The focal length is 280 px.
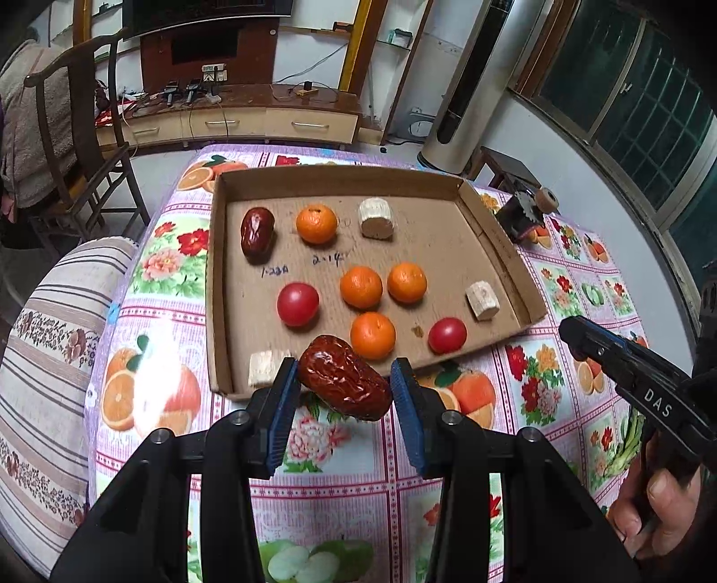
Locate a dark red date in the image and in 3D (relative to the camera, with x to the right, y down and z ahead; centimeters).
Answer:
[343,384], at (0.0, 3.5, 10.2)

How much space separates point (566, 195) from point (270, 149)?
156.4 centimetres

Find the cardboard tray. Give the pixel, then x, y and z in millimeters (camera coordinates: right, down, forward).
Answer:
(498,242), at (179, -59, 282)

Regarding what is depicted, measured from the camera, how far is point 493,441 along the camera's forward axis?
6.5cm

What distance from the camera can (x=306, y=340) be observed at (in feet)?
0.67

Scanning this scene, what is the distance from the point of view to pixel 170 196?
0.841ft

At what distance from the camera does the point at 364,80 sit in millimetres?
1548

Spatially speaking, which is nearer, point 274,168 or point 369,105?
point 274,168

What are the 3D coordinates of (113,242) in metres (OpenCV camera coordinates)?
(-0.490, -0.108, 0.427)

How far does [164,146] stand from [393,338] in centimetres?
215.8

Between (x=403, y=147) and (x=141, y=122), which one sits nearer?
(x=141, y=122)

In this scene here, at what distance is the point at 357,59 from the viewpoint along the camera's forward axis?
4.567 feet

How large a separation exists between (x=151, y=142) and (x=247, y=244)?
197.0 cm

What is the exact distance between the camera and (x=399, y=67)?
1443mm

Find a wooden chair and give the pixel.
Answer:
(81, 148)

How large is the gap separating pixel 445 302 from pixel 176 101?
203.4cm

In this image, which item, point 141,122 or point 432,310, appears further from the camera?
point 141,122

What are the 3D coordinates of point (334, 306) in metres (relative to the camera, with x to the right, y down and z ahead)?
(-0.008, 0.011, 0.222)

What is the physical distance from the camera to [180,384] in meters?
0.16

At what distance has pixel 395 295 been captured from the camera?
0.23m
